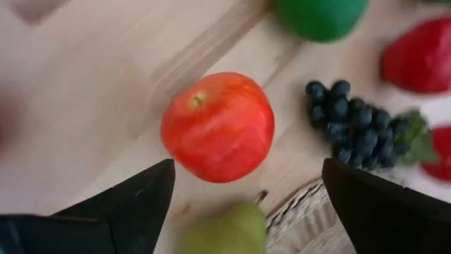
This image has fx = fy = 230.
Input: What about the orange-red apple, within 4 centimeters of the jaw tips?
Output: Yep.
